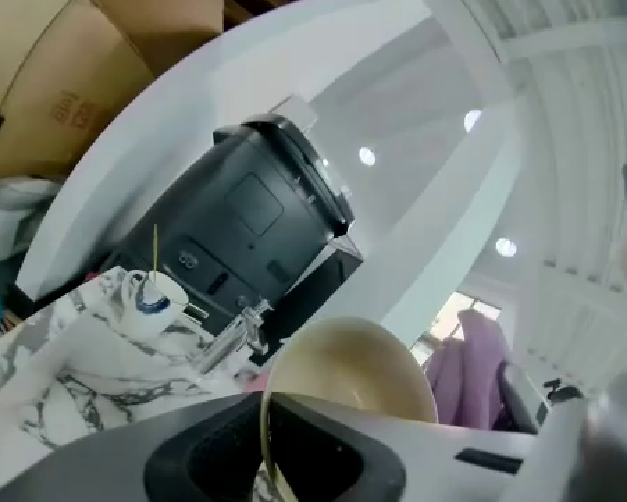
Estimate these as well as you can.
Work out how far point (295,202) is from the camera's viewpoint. 66.6 cm
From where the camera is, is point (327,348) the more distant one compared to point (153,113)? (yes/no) no
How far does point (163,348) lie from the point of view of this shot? 25.3 cm
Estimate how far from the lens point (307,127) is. 167.4 cm
